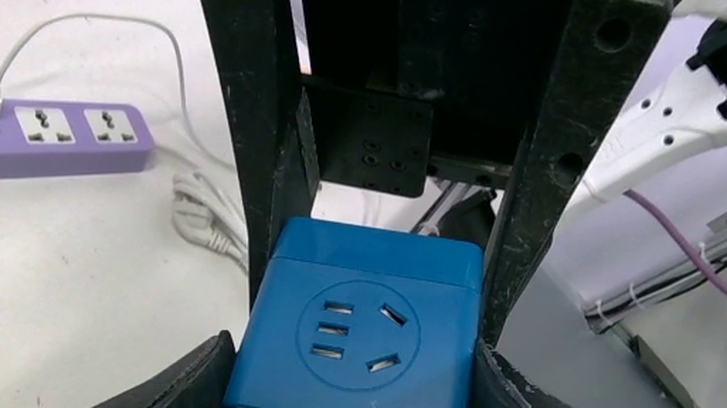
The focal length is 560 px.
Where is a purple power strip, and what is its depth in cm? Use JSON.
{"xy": [40, 138], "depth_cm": 40.5}
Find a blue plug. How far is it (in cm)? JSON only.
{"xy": [354, 364], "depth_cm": 13.5}
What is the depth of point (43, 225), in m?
0.406
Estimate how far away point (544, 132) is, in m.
0.138
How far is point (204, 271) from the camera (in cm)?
47.2
